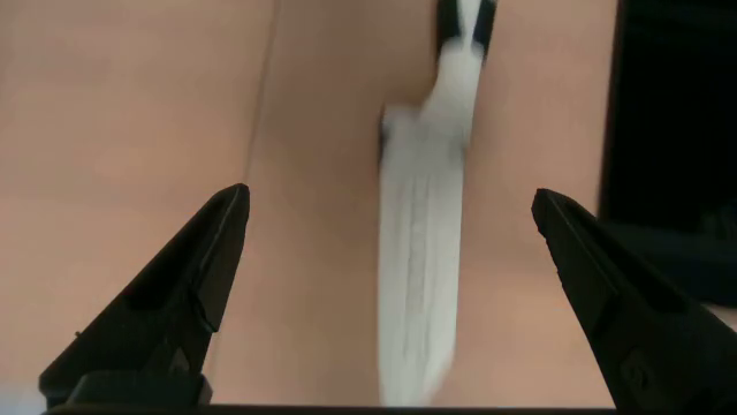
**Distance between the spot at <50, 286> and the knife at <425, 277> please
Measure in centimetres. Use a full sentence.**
Going straight from the spot at <50, 286> to the knife at <425, 277> covers 20.5 cm.

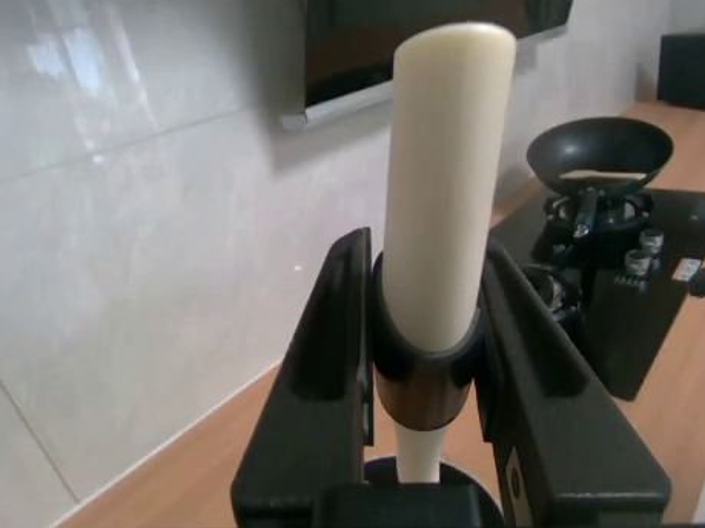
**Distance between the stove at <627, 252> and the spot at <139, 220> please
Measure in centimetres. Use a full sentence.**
Going straight from the stove at <627, 252> to the spot at <139, 220> covers 79.6 cm.

